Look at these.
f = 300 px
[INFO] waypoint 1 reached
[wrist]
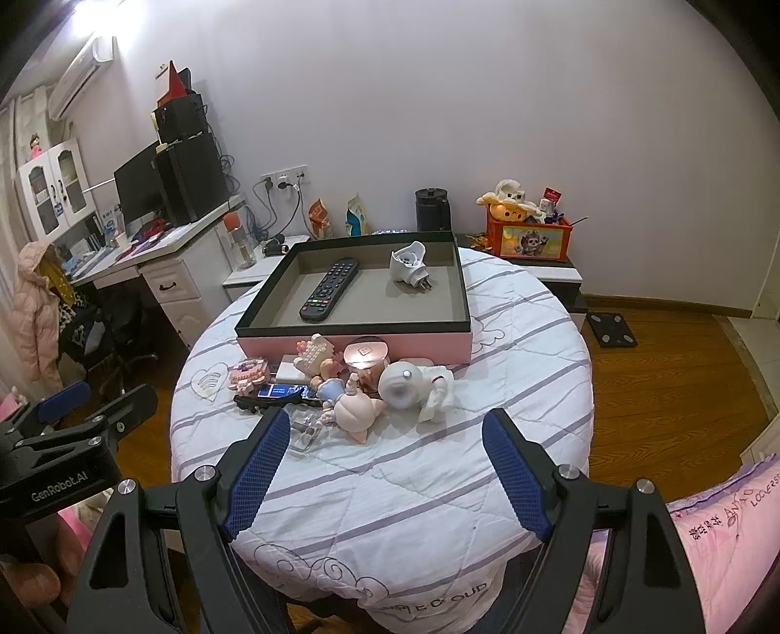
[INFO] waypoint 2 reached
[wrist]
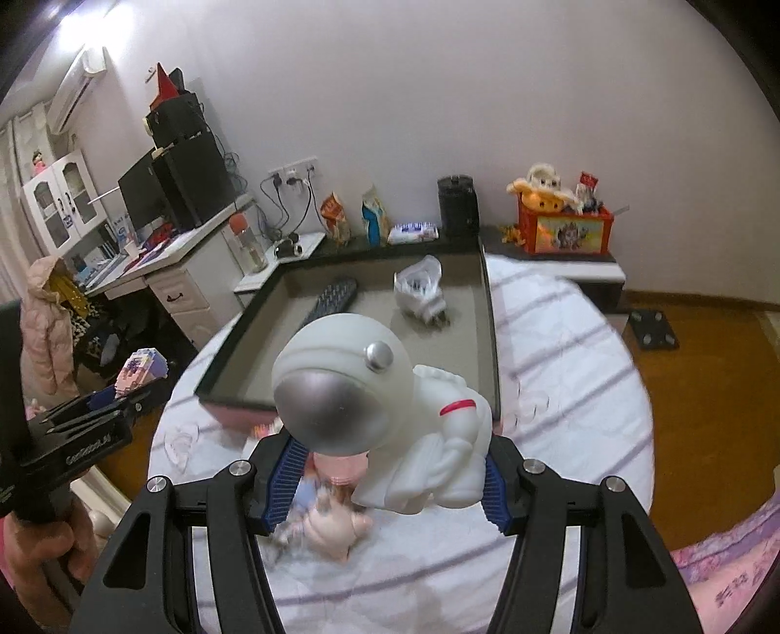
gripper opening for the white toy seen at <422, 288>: 2.0 inches
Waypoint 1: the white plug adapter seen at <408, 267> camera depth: 16.6 inches
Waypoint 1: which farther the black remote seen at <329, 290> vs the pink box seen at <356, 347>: The black remote
